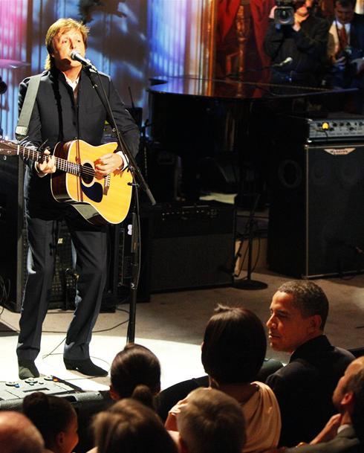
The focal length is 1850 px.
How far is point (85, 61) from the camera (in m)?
8.658
